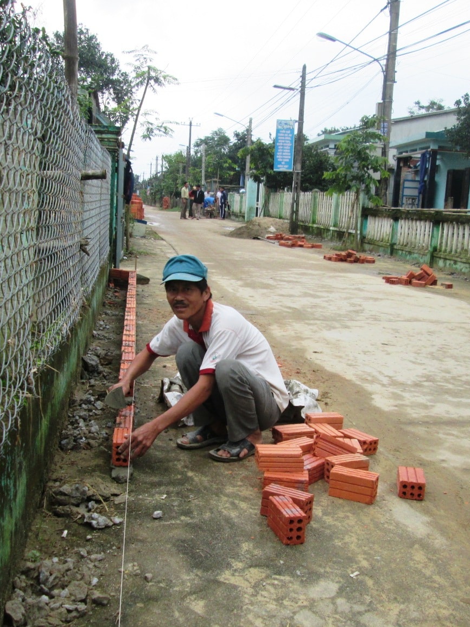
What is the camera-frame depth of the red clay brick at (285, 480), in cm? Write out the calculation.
Opposite edges: (263, 478), (308, 480)
Physical span across the view ≈ 24.0 cm
Span in pixels = √((308 − 263)² + (480 − 478)²) = 45 px
Focal length ≈ 640 px
Depth = focal length × physical span ÷ span in pixels = 640 × 24.0 ÷ 45 = 341.3 cm
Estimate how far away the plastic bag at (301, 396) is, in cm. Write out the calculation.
Opposite edges: (293, 379), (303, 418)
Physical span across the view ≈ 29.2 cm
Span in pixels = √((303 − 293)² + (418 − 379)²) = 40 px
Depth = focal length × physical span ÷ span in pixels = 640 × 29.2 ÷ 40 = 467.2 cm
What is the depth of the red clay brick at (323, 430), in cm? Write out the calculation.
Opposite edges: (307, 424), (343, 435)
Physical span across the view ≈ 23.1 cm
Span in pixels = √((343 − 307)² + (435 − 424)²) = 38 px
Depth = focal length × physical span ÷ span in pixels = 640 × 23.1 ÷ 38 = 389.1 cm
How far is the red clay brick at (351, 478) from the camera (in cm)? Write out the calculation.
Opposite edges: (329, 474), (378, 480)
Physical span across the view ≈ 26.0 cm
Span in pixels = √((378 − 329)² + (480 − 474)²) = 49 px
Depth = focal length × physical span ÷ span in pixels = 640 × 26.0 ÷ 49 = 339.6 cm
